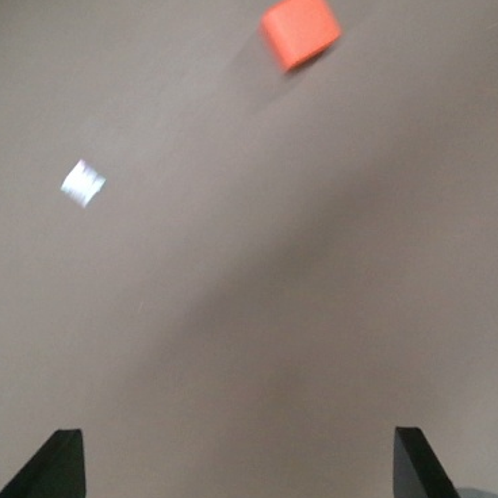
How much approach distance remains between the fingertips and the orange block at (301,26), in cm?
Approximately 31.0 cm.
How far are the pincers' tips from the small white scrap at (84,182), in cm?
Approximately 38.9 cm.
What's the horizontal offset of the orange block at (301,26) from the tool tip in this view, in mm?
Right 34 mm.
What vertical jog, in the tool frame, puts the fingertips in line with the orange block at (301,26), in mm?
Up 222 mm.
